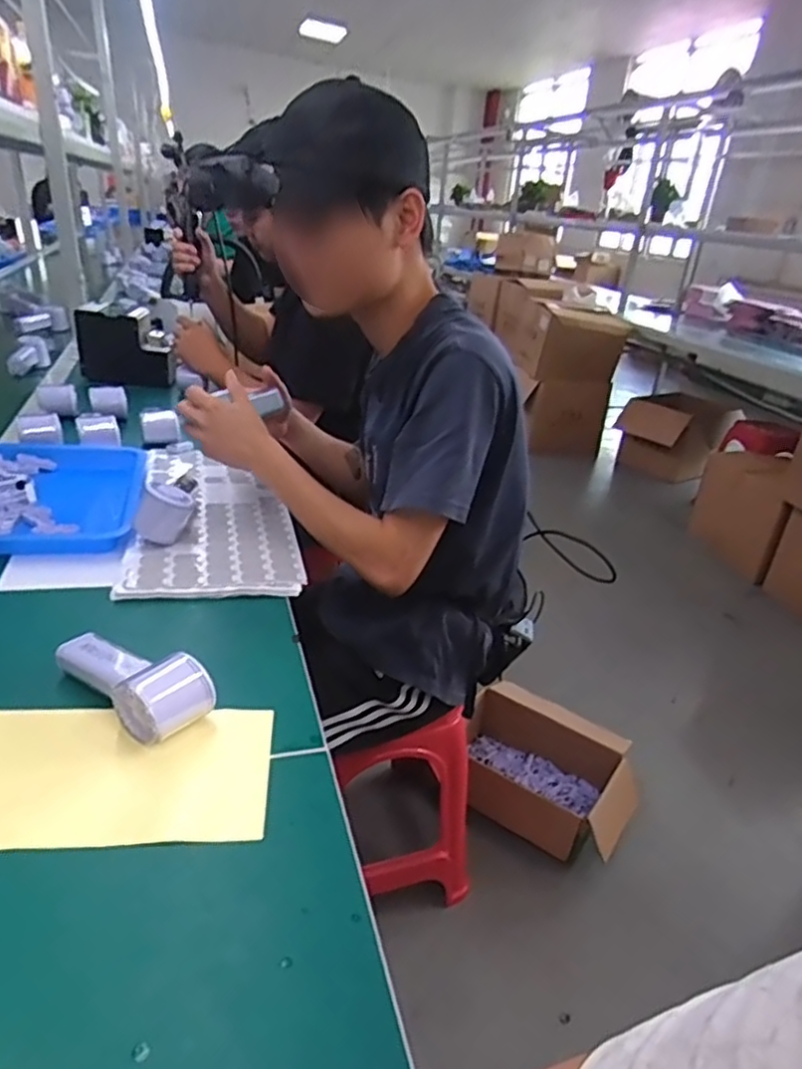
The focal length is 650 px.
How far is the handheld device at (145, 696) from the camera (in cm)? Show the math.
Endpoints: (85, 633), (185, 728)
Actual size ≈ 11.7 cm
Size in pixels = √((185 − 85)² + (728 − 633)²) = 138 px
Depth = focal length × actual size ÷ size in pixels = 650 × 11.7 ÷ 138 = 55.1 cm
